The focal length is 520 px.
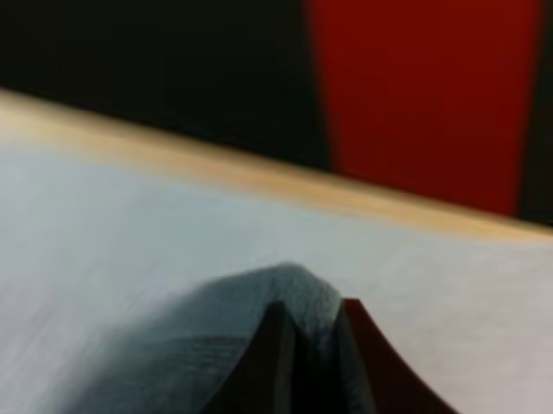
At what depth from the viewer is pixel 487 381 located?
15.56 inches

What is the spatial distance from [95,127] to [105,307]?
18.5 cm

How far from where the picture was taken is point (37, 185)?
437 mm

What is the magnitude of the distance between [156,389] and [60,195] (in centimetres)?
18.3

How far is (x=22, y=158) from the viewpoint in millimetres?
450

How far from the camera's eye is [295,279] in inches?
16.51

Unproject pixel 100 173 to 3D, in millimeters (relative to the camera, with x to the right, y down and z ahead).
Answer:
(-156, -35, 453)

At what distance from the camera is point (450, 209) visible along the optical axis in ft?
1.614

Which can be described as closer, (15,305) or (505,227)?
(15,305)

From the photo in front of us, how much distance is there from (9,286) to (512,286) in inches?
15.56

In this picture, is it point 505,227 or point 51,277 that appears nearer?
point 51,277

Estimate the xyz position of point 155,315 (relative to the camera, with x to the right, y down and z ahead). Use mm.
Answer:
(-93, 74, 389)

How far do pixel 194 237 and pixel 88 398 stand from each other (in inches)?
5.59

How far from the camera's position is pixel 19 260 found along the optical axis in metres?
0.399

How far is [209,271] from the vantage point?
0.415 meters

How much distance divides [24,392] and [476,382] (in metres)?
0.317

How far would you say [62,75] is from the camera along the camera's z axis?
554 mm

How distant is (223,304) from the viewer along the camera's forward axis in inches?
15.60

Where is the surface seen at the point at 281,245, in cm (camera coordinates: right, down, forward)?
(-0.1, 2.5, 43.6)

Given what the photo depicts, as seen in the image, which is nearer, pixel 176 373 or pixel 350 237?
pixel 176 373

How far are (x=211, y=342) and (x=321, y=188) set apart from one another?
17.5 cm
